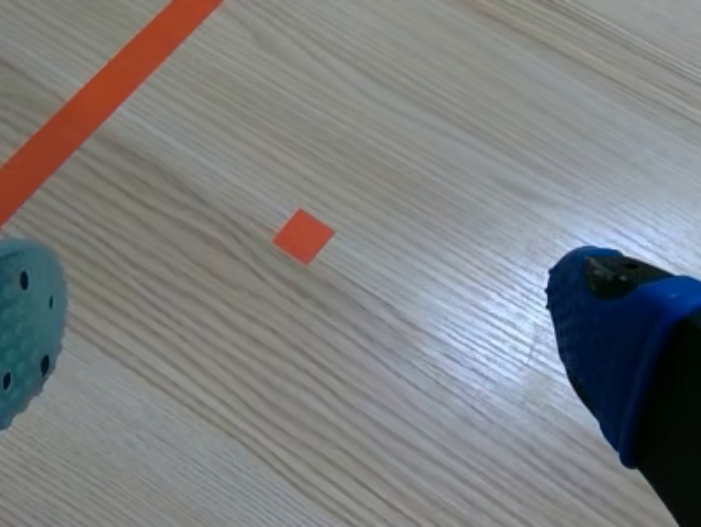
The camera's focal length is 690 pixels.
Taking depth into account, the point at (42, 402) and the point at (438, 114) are 214 mm apart.
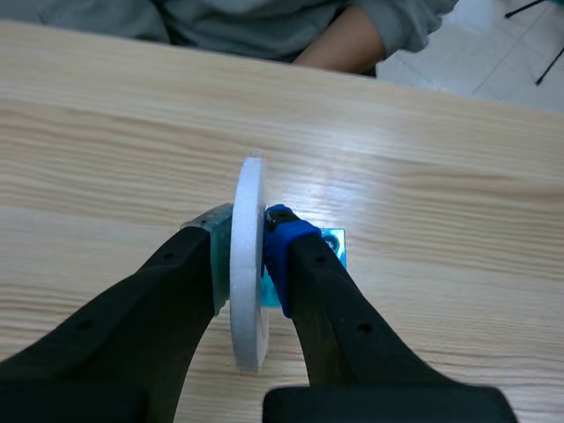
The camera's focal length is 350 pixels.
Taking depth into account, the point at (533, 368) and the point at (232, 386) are 204 mm apart.
